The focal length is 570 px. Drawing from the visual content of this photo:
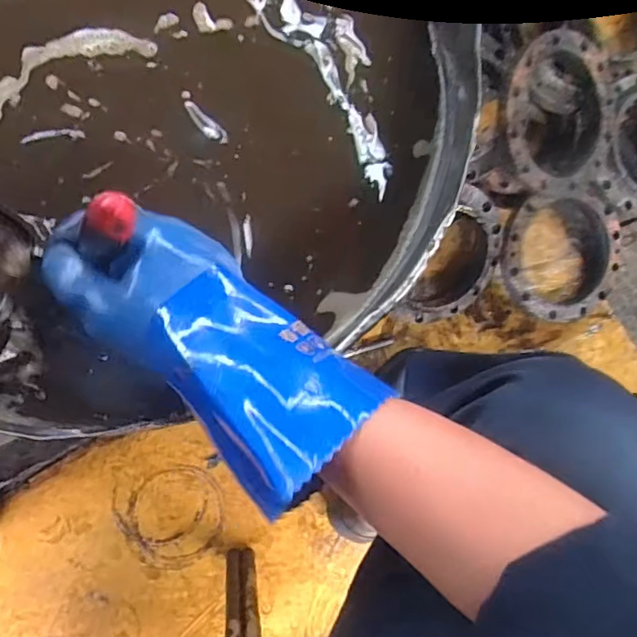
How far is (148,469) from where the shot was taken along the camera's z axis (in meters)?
0.73

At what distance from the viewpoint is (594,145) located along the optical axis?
2.648ft

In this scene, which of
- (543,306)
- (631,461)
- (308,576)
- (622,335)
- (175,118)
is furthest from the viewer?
(622,335)

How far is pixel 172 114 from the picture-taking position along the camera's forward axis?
1.524 ft

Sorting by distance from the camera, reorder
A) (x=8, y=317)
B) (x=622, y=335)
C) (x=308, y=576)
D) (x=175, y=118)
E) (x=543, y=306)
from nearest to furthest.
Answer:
(x=8, y=317) < (x=175, y=118) < (x=308, y=576) < (x=543, y=306) < (x=622, y=335)

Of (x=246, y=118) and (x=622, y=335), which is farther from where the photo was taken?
(x=622, y=335)

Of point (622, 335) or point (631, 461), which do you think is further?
point (622, 335)

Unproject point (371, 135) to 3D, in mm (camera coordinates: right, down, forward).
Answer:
(46, -157, 490)

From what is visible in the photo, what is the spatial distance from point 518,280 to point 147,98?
575 millimetres

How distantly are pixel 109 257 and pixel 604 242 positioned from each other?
0.77 m

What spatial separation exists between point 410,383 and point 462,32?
323mm

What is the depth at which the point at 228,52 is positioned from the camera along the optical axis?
479 millimetres

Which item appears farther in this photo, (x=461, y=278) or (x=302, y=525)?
(x=461, y=278)

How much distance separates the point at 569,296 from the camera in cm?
88.9

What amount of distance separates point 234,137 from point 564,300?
24.77 inches

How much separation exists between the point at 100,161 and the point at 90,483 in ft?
1.45

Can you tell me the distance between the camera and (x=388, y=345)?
0.80 meters

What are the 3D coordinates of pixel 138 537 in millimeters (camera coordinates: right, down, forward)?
(-229, 278, 726)

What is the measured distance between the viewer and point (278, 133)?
18.91 inches

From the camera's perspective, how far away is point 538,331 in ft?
2.88

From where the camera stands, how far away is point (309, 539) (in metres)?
0.76

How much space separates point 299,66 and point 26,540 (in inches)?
24.76

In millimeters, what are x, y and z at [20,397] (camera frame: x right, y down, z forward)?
(-215, 57, 411)
